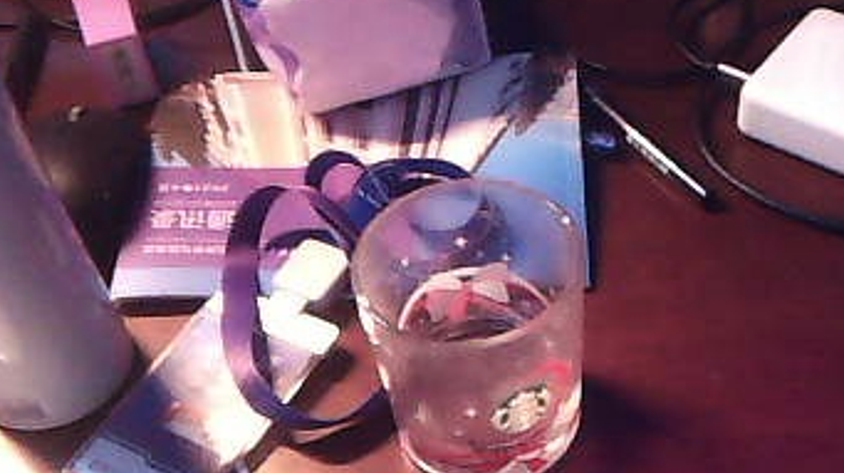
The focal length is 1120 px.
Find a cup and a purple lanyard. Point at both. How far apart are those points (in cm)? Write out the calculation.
Cup: pixel (466, 273), depth ≈ 38.6 cm
Purple lanyard: pixel (345, 206), depth ≈ 49.6 cm
Difference across the image ≈ 7.6 cm
Depth difference = 49.6 - 38.6 = 11.0 cm
Straight-line distance = √(difference across the image² + depth difference²) = √(7.6² + 11.0²) = 13.4 cm
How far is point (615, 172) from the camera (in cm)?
53.2
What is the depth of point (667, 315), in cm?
47.9
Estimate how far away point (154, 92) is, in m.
0.560
